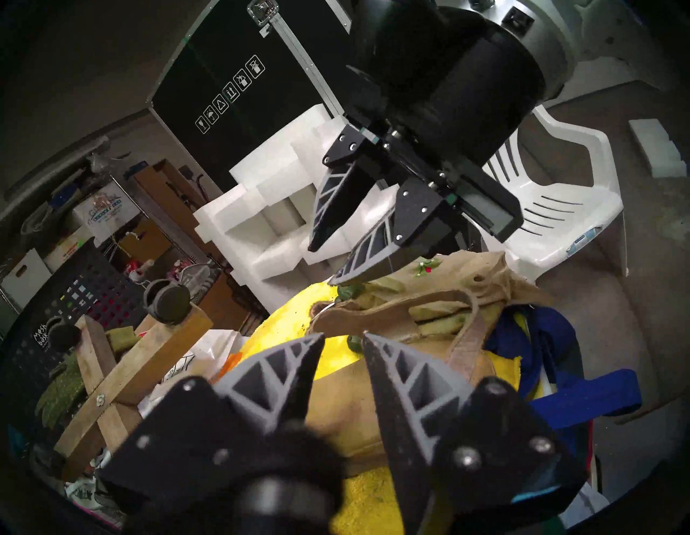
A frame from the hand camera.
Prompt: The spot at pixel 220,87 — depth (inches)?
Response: The depth is 39.8 inches.

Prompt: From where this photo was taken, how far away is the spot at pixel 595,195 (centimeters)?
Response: Its depth is about 73.6 centimeters.

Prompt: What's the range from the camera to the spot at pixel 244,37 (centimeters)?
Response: Roughly 84.5 centimeters.

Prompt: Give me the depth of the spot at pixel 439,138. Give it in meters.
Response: 0.118 meters.

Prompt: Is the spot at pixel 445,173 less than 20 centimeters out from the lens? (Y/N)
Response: Y.

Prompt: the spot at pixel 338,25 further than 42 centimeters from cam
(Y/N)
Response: Y.

